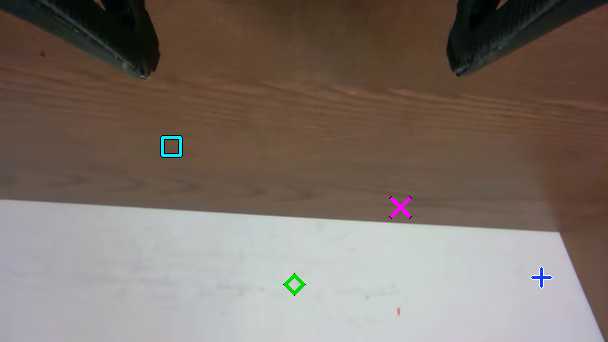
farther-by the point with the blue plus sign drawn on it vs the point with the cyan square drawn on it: 6.4 inches
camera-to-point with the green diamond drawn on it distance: 22.0 inches
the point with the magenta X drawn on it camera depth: 22.1 inches
